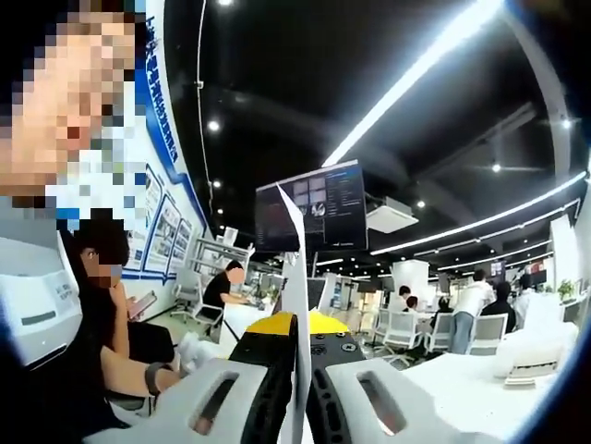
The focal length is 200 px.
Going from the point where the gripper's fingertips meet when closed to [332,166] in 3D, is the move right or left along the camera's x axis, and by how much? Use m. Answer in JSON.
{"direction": "right", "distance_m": 0.143}

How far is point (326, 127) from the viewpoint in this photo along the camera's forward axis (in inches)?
85.93

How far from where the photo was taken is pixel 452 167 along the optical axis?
82.73 inches

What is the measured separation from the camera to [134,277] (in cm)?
162.0

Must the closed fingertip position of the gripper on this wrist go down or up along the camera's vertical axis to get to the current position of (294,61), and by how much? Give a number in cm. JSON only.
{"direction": "up", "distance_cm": 167.8}

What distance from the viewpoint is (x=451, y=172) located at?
7.191ft

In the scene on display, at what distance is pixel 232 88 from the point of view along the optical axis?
1780 millimetres

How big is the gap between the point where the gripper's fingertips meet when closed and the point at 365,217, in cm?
61.7

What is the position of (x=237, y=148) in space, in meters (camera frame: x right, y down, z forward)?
(-0.912, -1.193, 2.788)

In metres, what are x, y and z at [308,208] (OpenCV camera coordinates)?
(0.055, -0.070, 0.837)

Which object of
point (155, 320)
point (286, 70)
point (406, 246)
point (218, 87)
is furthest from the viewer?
point (406, 246)

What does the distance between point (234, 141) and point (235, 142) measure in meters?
0.044

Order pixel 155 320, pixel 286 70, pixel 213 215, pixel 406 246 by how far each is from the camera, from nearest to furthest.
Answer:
pixel 286 70, pixel 155 320, pixel 406 246, pixel 213 215

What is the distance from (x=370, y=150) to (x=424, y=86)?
1192 millimetres

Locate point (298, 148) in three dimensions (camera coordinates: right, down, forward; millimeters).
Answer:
(38, -1080, 2612)

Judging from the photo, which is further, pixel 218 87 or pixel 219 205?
pixel 219 205

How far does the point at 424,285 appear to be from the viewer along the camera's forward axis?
5116 mm

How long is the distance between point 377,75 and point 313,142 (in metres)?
1.280

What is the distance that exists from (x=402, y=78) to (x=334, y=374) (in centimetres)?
170.7

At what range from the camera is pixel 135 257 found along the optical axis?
1.626 m

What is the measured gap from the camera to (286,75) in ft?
5.251

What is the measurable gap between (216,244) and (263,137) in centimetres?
314.3

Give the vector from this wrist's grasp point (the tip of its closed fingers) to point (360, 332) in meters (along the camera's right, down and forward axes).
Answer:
(1.761, 2.905, 4.424)

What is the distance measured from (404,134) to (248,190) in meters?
3.016

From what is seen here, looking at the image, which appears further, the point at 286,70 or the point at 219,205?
the point at 219,205

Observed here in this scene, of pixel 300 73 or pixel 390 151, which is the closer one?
pixel 300 73

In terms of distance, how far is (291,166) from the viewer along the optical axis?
9.895ft
